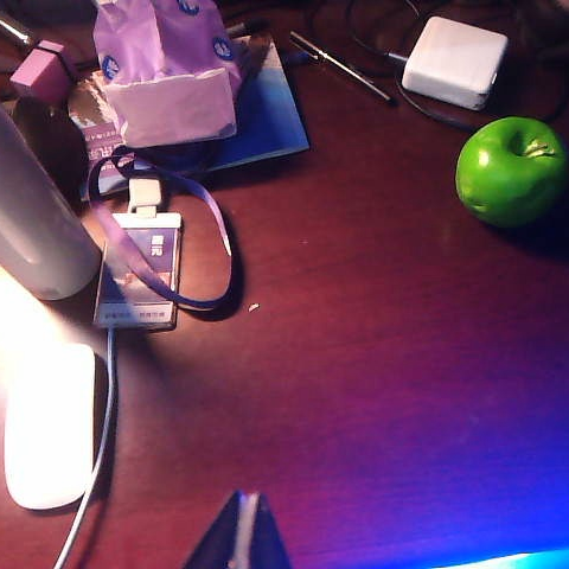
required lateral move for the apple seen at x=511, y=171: right
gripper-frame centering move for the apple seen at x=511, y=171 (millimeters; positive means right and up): (157, -35)
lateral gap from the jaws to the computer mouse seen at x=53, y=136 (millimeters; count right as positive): -203
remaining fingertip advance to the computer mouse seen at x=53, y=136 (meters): 0.398
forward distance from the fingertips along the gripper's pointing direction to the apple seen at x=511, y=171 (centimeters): 31.3
